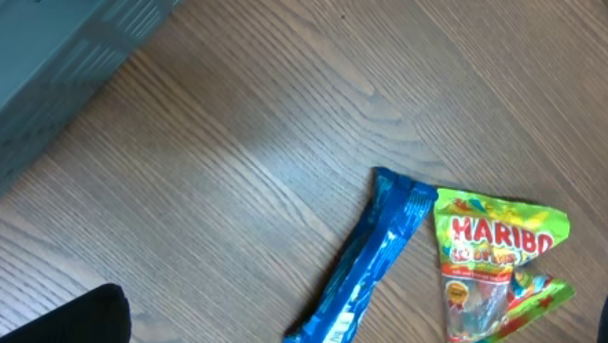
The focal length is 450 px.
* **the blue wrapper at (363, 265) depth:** 39 cm.
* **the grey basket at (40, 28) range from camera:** 17 cm.
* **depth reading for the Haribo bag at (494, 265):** 43 cm.
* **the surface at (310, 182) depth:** 42 cm.
